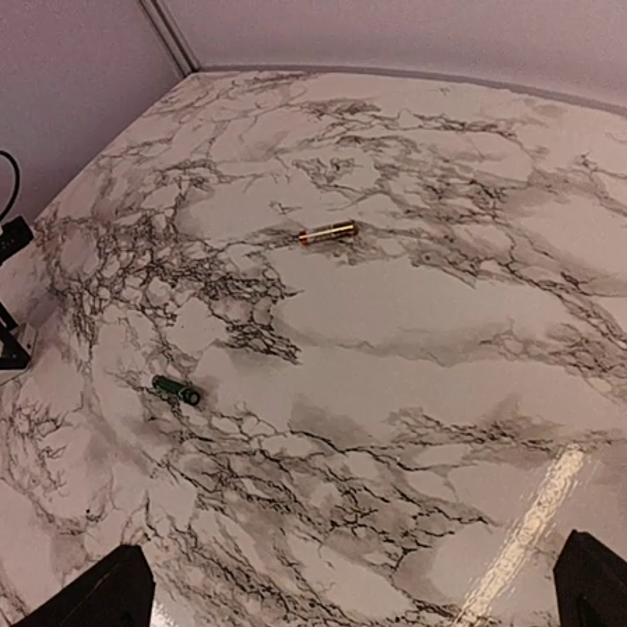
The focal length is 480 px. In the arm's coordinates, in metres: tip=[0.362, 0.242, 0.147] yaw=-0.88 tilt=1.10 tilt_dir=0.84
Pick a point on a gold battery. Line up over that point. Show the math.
Gold battery: pixel (347, 229)
Going straight down, the gripper lands at: (439, 601)
Offset right in the image: about -0.039 m
Offset up in the image: about 0.251 m
Image right, in the arm's axes = (cos(yaw), sin(yaw)) = (cos(-0.88), sin(-0.88)) = (0.637, -0.771)
Image up, in the arm's axes = (-sin(yaw), cos(yaw)) = (0.771, 0.637)
Move = offset right * image right + offset up * image up = -0.039 * (0.637, -0.771) + 0.251 * (0.771, 0.637) = (0.169, 0.190) m
New position = tip + move = (0.362, 0.242) + (0.169, 0.190) = (0.531, 0.432) m
Length of the move = sqrt(0.169^2 + 0.190^2) = 0.254 m
Lined up before the move (within 0.02 m)? 0.254 >= 0.02, so no
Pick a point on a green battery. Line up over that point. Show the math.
Green battery: pixel (166, 384)
Going straight down, the gripper lands at: (439, 601)
Offset right in the image: about -0.174 m
Offset up in the image: about 0.145 m
Image right, in the arm's axes = (cos(yaw), sin(yaw)) = (cos(-0.88), sin(-0.88)) = (0.637, -0.771)
Image up, in the arm's axes = (-sin(yaw), cos(yaw)) = (0.771, 0.637)
Move = offset right * image right + offset up * image up = -0.174 * (0.637, -0.771) + 0.145 * (0.771, 0.637) = (0.001, 0.227) m
New position = tip + move = (0.362, 0.242) + (0.001, 0.227) = (0.363, 0.469) m
Length of the move = sqrt(0.001^2 + 0.227^2) = 0.227 m
Lined up before the move (within 0.02 m)? 0.227 >= 0.02, so no
